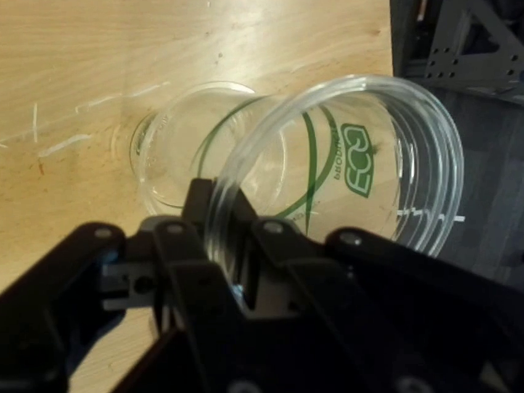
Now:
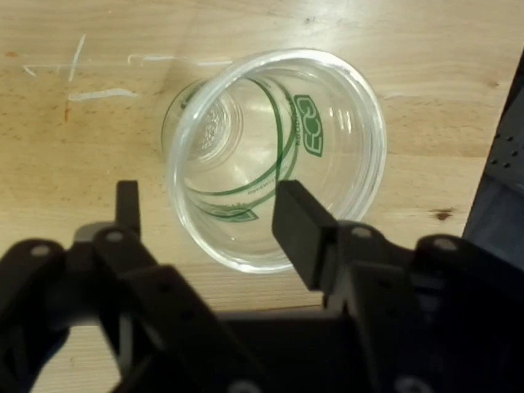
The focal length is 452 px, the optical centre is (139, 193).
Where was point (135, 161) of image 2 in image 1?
[108, 187]
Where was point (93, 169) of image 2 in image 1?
[76, 204]
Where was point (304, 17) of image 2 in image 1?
[203, 32]
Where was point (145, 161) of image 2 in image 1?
[116, 185]
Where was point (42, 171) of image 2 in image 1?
[37, 219]
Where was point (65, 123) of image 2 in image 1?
[42, 175]
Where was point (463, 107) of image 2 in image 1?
[358, 58]
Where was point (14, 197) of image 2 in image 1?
[21, 247]
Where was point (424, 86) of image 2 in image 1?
[320, 52]
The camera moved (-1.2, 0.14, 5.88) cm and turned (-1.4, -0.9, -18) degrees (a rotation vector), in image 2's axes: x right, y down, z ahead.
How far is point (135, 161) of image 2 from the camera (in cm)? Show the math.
In image 1: (108, 187)
Lens distortion: small
With the camera's turn undone = (108, 187) rotated by (1.4, 0.9, 18) degrees = (120, 168)
Shift in x = 120 - 135 = -15 px
Pixels from centre = 120 - 139 = -19 px
Depth = (focal length · move right - pixels from centre · move ahead) / shift = (452 · (-1.2) - (-19) · 5.88) / (-15) = (-542.4 - (-111.72)) / (-15) = -430.68 / (-15) = 28.7 cm
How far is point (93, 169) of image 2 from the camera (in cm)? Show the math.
In image 1: (76, 204)
Lens distortion: small
With the camera's turn undone = (76, 204) rotated by (1.4, 0.9, 18) degrees = (84, 174)
Shift in x = 84 - 93 = -9 px, too small to triangulate
Depth by eye ≈ 29.1 cm
